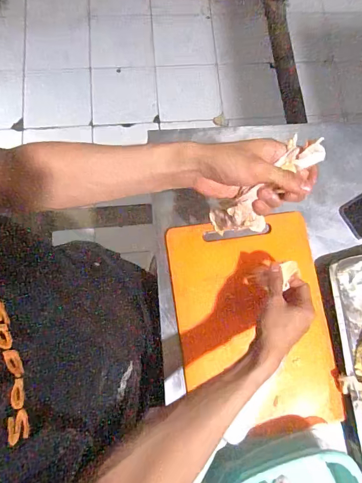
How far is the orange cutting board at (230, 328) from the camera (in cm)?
58.7
